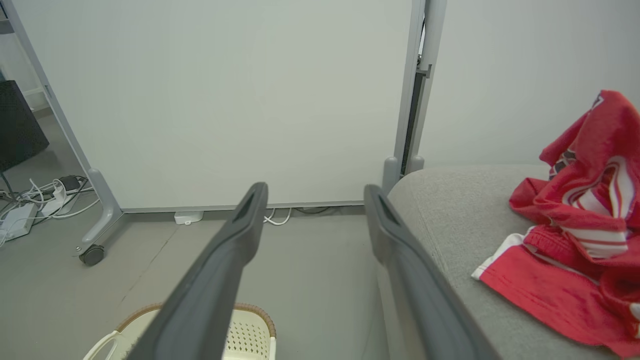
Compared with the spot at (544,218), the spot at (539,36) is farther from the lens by 27cm.
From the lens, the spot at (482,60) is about 59cm away.
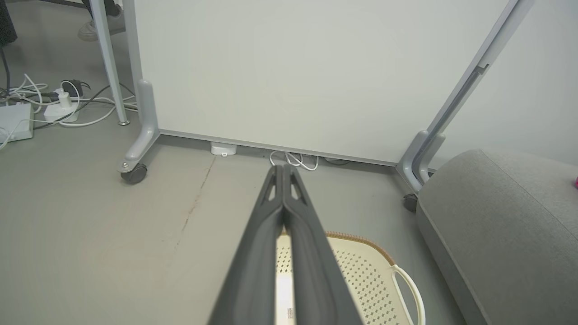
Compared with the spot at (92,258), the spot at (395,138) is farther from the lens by 35cm.
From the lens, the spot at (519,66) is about 65cm away.
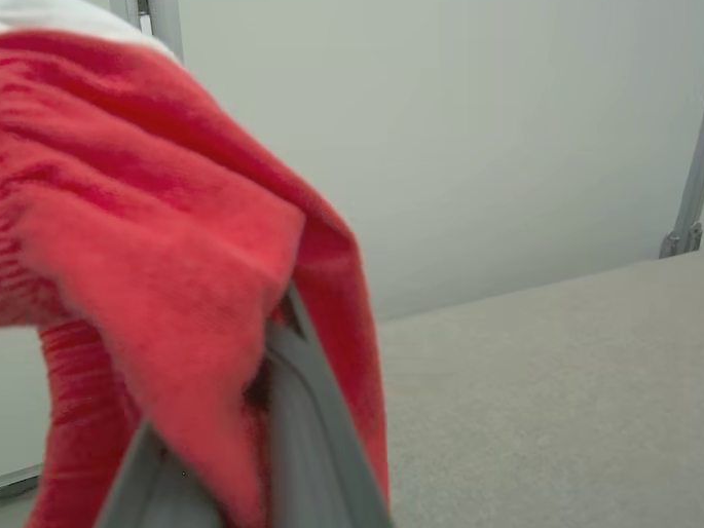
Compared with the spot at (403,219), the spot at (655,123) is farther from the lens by 19cm.
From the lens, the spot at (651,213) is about 115cm away.
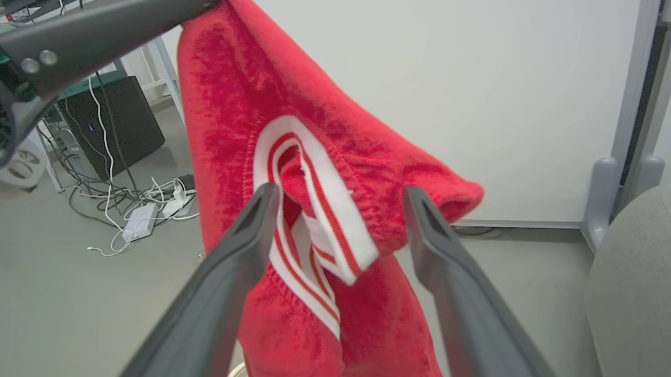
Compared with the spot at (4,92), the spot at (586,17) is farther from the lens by 39cm.
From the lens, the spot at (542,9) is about 50cm away.
